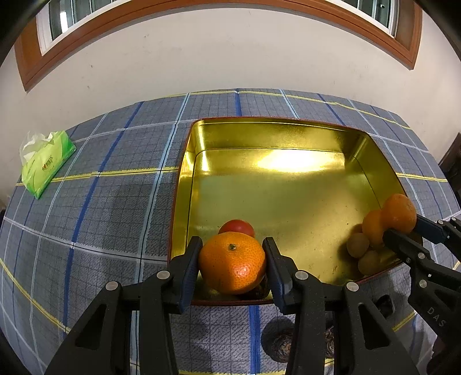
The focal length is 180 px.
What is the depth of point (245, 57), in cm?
37.1
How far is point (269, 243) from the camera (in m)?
0.105
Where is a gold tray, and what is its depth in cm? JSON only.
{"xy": [274, 121], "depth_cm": 18.6}
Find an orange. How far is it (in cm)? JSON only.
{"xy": [232, 266], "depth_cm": 8.8}
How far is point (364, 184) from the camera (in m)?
0.192
